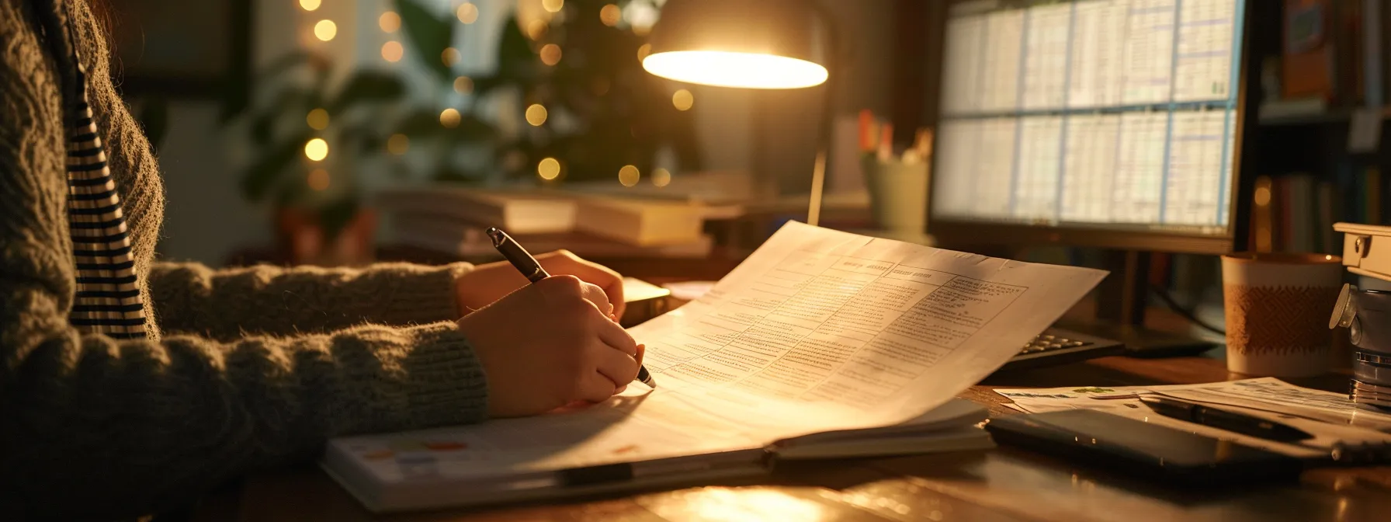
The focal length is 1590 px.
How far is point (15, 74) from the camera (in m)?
1.259
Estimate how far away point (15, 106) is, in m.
1.251
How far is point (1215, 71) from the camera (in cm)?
183.4
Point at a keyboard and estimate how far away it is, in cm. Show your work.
Pixel: (1062, 349)
Opposite edges: (1000, 367), (1120, 341)
Size in the image = √((1120 - 1000)² + (367 - 341)²) = 123 px
Physical size ≈ 13.0 cm
Distance = focal length × physical size / size in the image = 1590 × 13.0 / 123 = 168.0 cm
